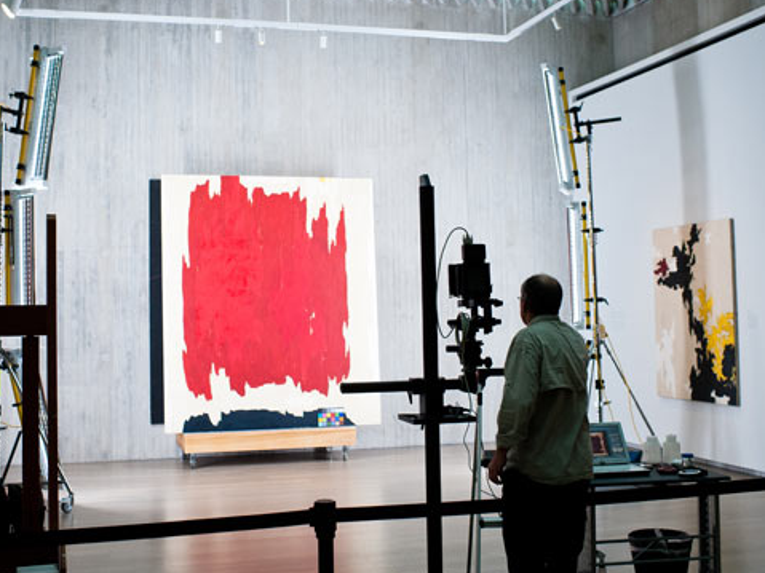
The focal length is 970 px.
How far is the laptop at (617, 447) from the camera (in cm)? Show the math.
Edges: (593, 469), (648, 470)
True span ≈ 24.0 cm
Apparent span = sqrt((648 - 593)^2 + (470 - 469)^2) = 55 px
Depth = focal length * true span / apparent span = 970 * 24.0 / 55 = 423.3 cm
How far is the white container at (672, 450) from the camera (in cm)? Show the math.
Edges: (671, 433), (671, 464)
True span ≈ 13.9 cm
Apparent span = 464 - 433 = 31 px
Depth = focal length * true span / apparent span = 970 * 13.9 / 31 = 434.9 cm
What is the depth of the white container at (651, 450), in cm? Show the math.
Edges: (651, 435), (651, 464)
True span ≈ 13.3 cm
Apparent span = 464 - 435 = 29 px
Depth = focal length * true span / apparent span = 970 * 13.3 / 29 = 444.9 cm
